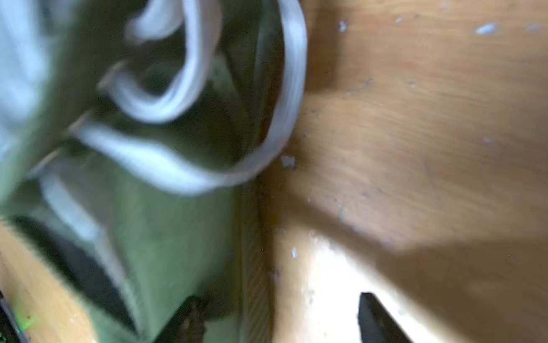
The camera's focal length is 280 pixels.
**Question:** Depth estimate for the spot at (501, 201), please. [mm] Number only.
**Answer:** 89

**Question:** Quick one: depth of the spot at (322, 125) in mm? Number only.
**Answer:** 116

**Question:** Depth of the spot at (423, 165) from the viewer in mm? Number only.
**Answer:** 98

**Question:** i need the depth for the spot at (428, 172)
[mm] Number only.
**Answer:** 98

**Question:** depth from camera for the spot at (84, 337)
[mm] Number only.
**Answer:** 263

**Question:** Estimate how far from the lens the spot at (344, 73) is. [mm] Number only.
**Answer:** 108

